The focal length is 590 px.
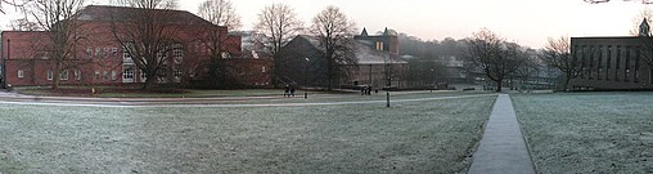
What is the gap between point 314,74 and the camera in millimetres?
66522

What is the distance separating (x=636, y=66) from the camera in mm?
64532

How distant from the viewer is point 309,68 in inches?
2632

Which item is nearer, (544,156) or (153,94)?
(544,156)

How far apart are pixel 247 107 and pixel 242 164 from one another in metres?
17.2

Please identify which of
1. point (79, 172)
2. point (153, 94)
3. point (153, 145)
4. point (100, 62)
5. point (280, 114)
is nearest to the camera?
point (79, 172)

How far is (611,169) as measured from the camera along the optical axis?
11.3m

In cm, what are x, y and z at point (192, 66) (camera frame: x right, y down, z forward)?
(-1238, -189, 5375)

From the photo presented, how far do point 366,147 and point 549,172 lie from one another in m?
5.56

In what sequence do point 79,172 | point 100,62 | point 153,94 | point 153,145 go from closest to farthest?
point 79,172 < point 153,145 < point 153,94 < point 100,62

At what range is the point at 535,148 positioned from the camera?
47.8 feet

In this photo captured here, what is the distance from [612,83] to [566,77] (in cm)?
636

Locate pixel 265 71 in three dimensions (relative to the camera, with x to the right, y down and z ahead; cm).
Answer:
(-641, -162, 6159)

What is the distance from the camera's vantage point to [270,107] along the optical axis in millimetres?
30658

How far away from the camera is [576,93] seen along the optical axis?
4948cm

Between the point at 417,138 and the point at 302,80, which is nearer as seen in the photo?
the point at 417,138

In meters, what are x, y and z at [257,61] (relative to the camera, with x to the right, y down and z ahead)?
(-7.15, -2.67, 60.91)

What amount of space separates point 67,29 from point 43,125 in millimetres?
28250

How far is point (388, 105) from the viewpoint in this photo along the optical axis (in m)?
31.6

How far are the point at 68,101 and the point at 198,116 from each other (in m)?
12.2

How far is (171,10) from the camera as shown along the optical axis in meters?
50.9

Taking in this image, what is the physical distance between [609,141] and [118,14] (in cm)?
4304

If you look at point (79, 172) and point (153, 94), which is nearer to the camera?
point (79, 172)
